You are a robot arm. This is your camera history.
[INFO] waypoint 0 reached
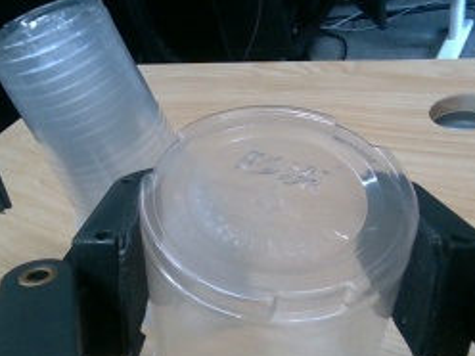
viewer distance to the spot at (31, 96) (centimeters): 15.8
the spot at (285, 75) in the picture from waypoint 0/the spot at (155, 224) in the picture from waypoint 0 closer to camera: spot at (155, 224) in the picture from waypoint 0
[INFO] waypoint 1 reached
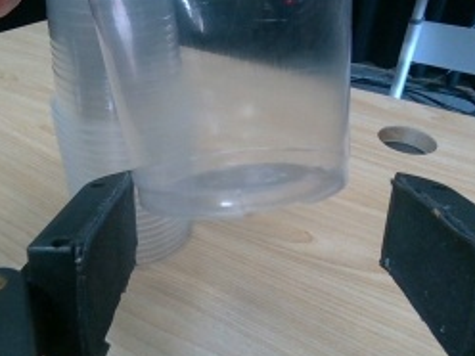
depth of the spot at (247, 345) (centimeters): 20.2
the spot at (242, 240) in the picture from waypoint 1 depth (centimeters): 26.1
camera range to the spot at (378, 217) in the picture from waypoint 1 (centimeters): 28.7
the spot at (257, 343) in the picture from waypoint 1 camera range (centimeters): 20.3
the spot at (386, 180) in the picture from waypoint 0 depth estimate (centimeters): 8.9
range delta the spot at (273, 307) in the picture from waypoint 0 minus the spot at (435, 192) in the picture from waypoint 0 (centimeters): -20.9
